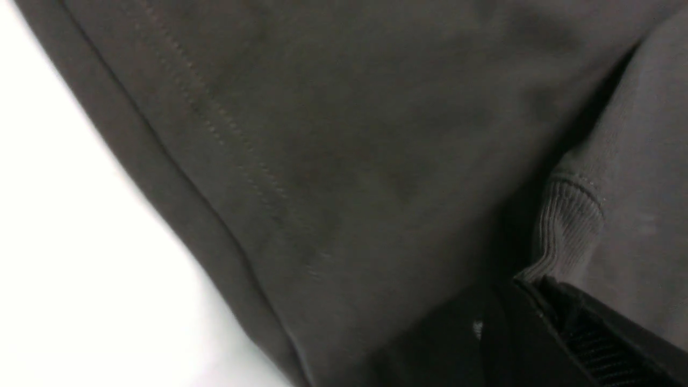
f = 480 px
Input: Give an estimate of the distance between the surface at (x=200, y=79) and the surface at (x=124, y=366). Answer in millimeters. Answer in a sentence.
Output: In the real scene, the surface at (x=200, y=79) and the surface at (x=124, y=366) are separated by 102 mm, point to point.
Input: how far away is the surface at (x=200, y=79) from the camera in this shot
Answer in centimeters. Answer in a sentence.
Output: Looking through the camera, the surface at (x=200, y=79) is about 16.4 cm away.
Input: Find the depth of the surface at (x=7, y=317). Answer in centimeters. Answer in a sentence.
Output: The z-distance from the camera to the surface at (x=7, y=317) is 16.4 cm.
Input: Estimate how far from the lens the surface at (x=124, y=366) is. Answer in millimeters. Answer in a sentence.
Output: Relative to the camera, the surface at (x=124, y=366) sits at a depth of 169 mm.
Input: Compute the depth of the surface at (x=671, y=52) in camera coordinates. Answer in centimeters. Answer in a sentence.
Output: The camera sees the surface at (x=671, y=52) at a depth of 18.0 cm.
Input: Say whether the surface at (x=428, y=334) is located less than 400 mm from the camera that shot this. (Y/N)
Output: Y.
